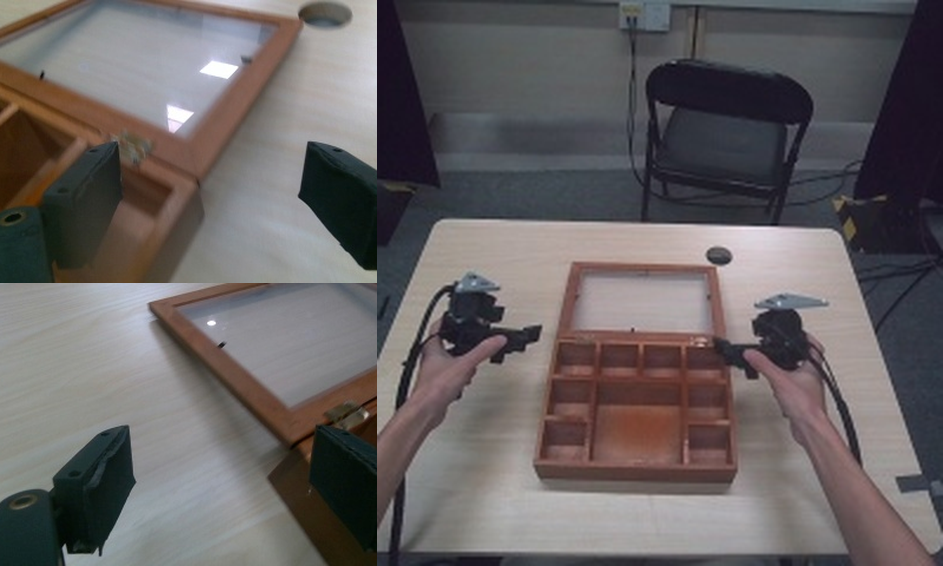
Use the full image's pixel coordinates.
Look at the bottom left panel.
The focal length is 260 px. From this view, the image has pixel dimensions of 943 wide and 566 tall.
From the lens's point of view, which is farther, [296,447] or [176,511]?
[176,511]

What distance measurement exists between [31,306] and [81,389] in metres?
0.121

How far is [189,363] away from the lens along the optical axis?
0.750 ft

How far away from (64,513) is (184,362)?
0.599 feet

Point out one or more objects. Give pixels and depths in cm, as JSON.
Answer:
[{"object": "brass hinge", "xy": [348, 413], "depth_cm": 14.7}]

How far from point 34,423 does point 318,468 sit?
0.186 metres

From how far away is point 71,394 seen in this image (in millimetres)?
202

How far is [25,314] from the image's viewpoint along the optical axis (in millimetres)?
246

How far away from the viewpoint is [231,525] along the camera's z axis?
0.160 meters

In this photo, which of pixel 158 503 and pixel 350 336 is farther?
pixel 350 336

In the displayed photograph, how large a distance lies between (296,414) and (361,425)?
0.123 ft

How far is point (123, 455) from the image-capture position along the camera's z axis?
90 millimetres

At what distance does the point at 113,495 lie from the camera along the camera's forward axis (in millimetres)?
82

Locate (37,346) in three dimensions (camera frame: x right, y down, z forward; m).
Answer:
(-0.133, -0.069, 0.226)

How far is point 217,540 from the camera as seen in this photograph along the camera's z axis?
0.155 metres

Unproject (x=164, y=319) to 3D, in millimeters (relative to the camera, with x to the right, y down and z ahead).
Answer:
(-22, -95, 231)

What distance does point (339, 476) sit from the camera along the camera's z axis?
77 mm

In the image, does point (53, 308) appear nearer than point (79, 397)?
No
